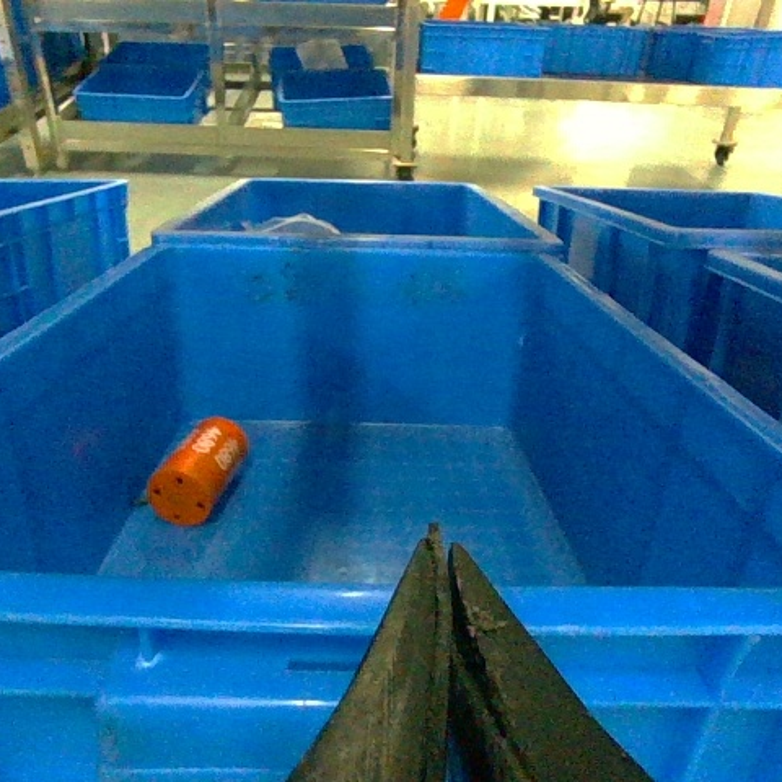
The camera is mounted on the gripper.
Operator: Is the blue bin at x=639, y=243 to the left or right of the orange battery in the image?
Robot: Right.
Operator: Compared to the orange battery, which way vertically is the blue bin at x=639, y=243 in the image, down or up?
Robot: Up.
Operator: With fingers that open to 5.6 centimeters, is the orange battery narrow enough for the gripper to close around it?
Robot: Yes.
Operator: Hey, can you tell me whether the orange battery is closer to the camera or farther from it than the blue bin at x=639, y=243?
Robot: Closer.
